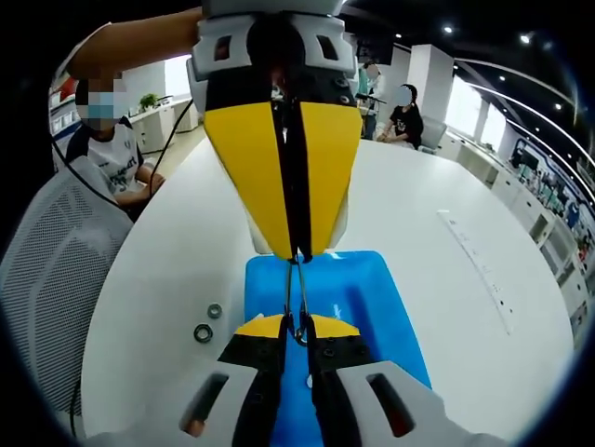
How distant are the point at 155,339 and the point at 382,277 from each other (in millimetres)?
226

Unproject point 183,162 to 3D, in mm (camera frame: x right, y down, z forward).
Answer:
(-293, -163, 415)

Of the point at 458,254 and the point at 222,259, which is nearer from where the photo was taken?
the point at 222,259

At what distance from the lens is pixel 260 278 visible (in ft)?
0.534

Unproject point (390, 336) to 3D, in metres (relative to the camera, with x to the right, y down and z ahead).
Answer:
(0.076, 0.091, 0.134)

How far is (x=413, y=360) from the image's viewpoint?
0.102 meters

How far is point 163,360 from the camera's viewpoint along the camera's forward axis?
0.381ft

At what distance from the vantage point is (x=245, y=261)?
0.219 m

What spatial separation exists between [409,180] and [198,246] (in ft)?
1.591

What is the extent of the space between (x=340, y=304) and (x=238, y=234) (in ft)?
0.507

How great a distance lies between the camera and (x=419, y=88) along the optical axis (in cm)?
258.0

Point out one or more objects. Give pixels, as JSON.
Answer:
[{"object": "tweezers", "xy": [295, 284]}]

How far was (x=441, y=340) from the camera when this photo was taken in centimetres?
14.9

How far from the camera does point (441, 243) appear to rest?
27.0 cm

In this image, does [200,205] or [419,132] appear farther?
[419,132]

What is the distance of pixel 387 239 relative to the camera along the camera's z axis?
0.267 meters

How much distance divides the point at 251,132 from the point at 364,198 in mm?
322

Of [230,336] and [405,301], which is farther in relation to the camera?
[405,301]
